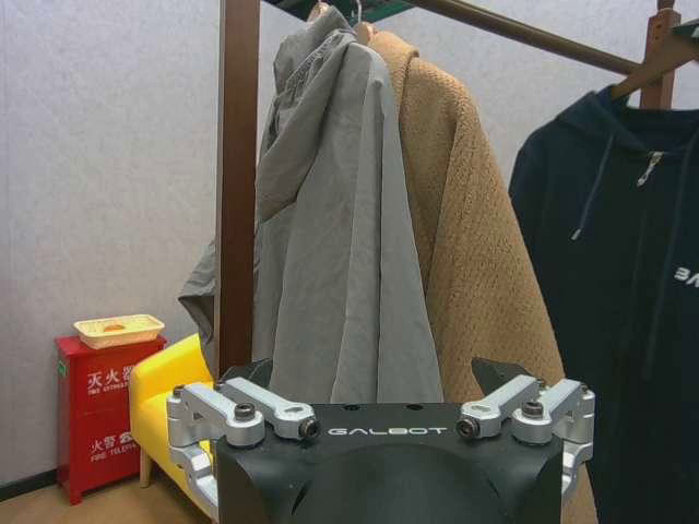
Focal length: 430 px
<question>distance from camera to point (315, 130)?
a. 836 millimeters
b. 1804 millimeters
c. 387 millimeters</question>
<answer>c</answer>
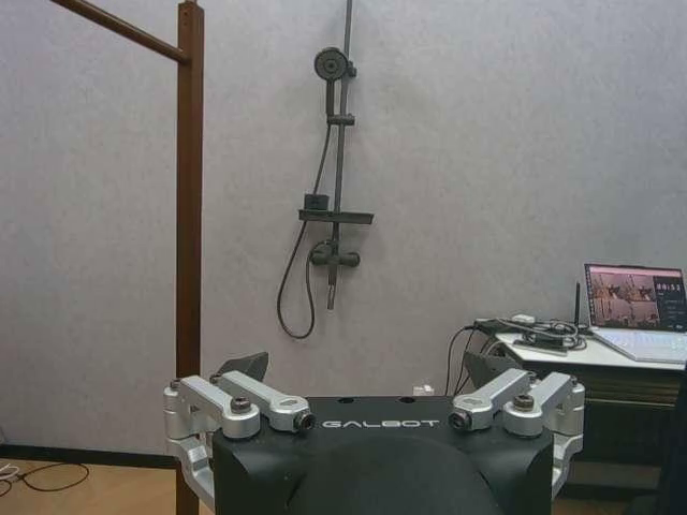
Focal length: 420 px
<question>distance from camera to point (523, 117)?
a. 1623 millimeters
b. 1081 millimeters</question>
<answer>a</answer>
